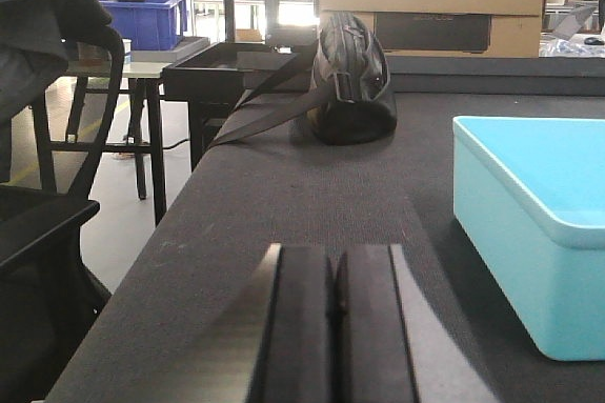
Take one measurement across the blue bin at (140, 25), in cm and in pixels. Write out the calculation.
True size ≈ 15.5 cm
Edges: (140, 50), (141, 2)
Size in the image = sqrt((141 - 140)^2 + (50 - 2)^2) = 48 px
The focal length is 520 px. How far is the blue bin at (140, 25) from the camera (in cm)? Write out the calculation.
Depth = focal length * true size / size in the image = 520 * 15.5 / 48 = 167.9 cm
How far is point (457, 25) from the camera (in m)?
1.070
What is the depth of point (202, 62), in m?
1.664
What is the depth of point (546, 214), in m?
0.294
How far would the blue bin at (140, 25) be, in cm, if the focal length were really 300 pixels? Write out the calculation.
Depth = focal length * true size / size in the image = 300 * 15.5 / 48 = 96.9 cm
